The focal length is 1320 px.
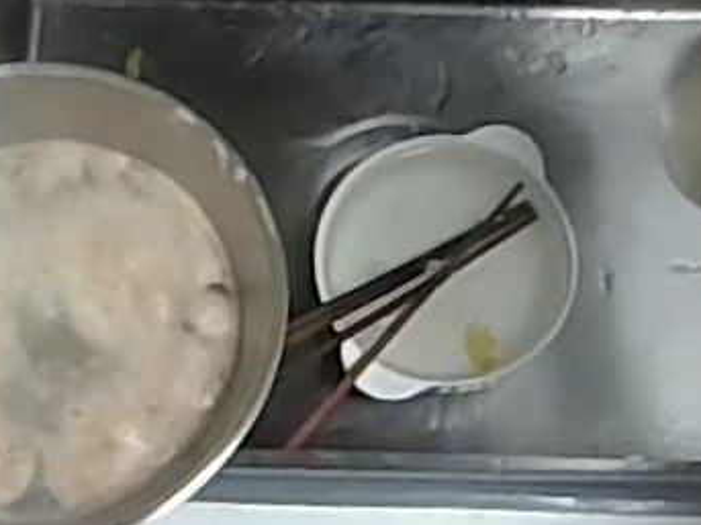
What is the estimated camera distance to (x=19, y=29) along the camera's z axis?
899 millimetres

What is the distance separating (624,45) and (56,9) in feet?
1.312

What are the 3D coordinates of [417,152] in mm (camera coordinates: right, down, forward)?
(42, -70, 825)

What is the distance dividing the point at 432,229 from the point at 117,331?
1.297 ft

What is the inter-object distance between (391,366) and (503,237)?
112mm

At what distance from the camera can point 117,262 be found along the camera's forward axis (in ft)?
1.559

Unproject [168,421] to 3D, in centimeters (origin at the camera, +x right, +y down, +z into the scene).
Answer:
(-6.3, 5.5, 46.2)

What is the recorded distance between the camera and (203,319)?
47.0 centimetres

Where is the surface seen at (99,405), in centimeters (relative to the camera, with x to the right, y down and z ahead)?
(-8.7, 4.9, 46.2)

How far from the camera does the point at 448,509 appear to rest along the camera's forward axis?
25.11 inches

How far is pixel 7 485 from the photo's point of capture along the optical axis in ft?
1.496

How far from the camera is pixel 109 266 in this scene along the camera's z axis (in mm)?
475

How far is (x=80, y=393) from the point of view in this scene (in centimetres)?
46.7

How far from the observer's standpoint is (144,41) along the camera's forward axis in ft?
3.060

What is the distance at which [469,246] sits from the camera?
83.4 cm
